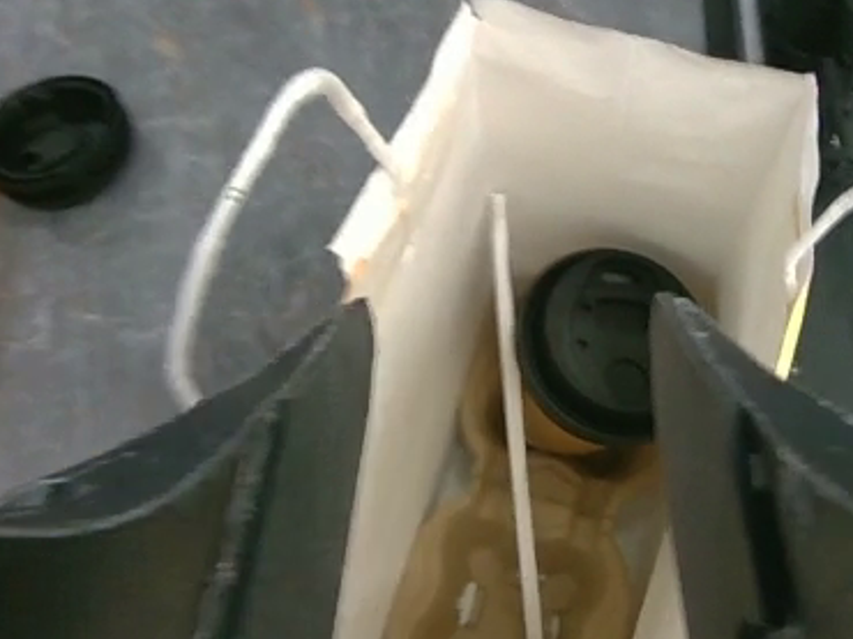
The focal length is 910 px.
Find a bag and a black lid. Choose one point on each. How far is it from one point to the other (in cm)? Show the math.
Bag: pixel (653, 148), depth ~ 32.2 cm
Black lid: pixel (586, 314), depth ~ 38.6 cm
Gap across the image ~ 6.9 cm
Depth gap = 38.6 - 32.2 = 6.4 cm
Distance = sqrt(gap across the image**2 + depth gap**2) = sqrt(6.9**2 + 6.4**2) = 9.4 cm
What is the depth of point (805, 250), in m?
0.244
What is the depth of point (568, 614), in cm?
41.5
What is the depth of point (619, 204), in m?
0.365
